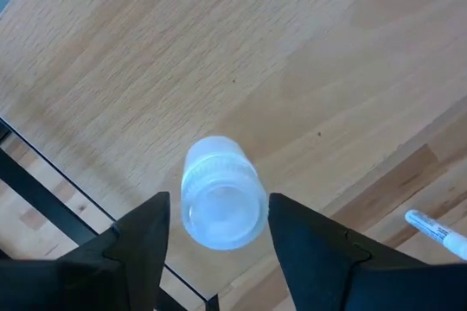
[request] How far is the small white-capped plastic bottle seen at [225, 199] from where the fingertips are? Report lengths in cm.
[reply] Approximately 0.8 centimetres.
